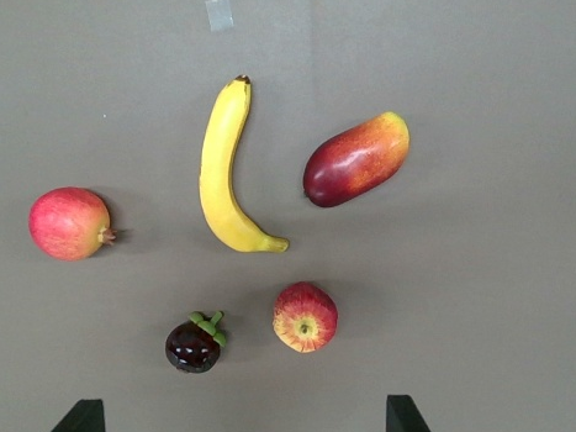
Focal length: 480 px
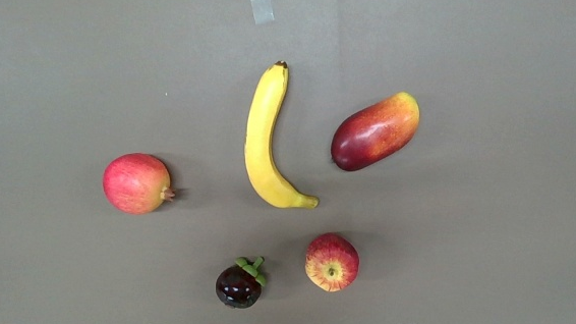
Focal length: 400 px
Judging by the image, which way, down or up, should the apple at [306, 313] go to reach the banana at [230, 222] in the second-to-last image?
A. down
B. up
B.

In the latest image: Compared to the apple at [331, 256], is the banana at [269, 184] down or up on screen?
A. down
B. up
B.

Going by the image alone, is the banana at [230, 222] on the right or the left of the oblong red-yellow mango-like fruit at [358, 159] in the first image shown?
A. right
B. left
B.

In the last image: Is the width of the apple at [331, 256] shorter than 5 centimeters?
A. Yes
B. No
B.

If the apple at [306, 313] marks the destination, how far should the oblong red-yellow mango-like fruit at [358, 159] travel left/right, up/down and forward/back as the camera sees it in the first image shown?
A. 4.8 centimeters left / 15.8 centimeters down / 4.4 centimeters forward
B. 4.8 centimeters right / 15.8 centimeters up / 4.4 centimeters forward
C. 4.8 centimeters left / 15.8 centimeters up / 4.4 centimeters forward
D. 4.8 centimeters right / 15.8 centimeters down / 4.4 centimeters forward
A.

